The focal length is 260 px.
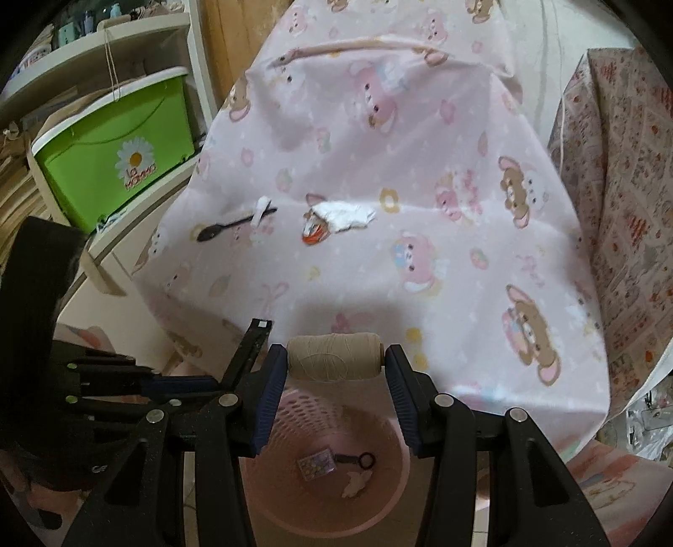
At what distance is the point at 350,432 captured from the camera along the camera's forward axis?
1.612 feet

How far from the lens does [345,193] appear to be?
31.3cm

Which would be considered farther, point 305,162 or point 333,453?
point 333,453

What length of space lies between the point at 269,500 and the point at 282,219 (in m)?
0.408

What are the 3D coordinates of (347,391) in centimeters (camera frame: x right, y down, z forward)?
(1.0, 9.7, 21.8)

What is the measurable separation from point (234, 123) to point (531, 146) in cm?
38.9

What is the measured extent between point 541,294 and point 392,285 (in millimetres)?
154

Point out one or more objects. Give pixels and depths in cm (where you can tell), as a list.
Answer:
- basket (396, 446): 31.6 cm
- crumpled white tissue (347, 215): 28.4 cm
- beige thread spool (335, 356)
- black spoon (227, 225): 32.4 cm
- orange-red wrapper (313, 234): 28.8 cm
- pink cartoon tablecloth (379, 147): 26.1 cm

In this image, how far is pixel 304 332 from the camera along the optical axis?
0.653ft

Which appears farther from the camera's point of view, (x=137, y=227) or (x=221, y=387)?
(x=137, y=227)

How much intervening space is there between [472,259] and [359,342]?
178mm

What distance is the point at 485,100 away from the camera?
201mm

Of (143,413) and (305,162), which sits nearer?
(143,413)

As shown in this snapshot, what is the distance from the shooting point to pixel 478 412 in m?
0.071

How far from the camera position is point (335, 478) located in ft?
1.393

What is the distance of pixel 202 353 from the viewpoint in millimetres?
421

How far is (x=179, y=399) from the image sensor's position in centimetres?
12.0

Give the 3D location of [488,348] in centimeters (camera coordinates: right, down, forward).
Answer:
(11.6, 5.0, 16.9)
